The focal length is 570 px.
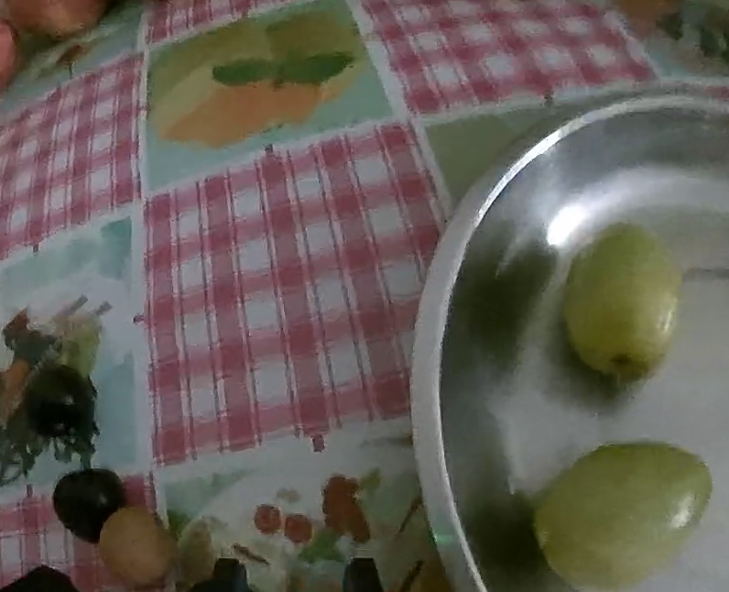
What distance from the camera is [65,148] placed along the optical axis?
268 mm

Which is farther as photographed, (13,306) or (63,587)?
(13,306)

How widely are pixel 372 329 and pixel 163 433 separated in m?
0.083

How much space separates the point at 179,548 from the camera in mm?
168

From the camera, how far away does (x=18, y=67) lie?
0.339 metres

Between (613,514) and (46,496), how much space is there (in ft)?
0.658

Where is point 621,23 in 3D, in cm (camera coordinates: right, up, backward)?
(13.5, 14.9, -24.9)

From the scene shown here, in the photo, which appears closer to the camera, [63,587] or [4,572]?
[63,587]

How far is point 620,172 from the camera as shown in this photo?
19.3 centimetres

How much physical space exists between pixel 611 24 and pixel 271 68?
0.174 meters

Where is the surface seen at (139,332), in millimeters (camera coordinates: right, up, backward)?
(-88, -12, -209)

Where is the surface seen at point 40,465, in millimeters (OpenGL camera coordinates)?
(-130, -63, -191)

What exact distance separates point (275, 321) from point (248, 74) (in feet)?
0.454

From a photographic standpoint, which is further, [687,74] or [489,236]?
[687,74]

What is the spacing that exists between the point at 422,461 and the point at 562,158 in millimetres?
115

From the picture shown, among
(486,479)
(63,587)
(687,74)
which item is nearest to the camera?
(63,587)

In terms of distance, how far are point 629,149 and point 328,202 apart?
0.118 meters

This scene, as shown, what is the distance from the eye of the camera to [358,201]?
218mm

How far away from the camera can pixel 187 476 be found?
0.180 m

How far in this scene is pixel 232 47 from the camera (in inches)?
10.91

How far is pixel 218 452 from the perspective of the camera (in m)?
0.182

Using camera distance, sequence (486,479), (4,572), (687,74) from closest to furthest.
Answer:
1. (486,479)
2. (4,572)
3. (687,74)

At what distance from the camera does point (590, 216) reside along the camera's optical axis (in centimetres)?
19.3
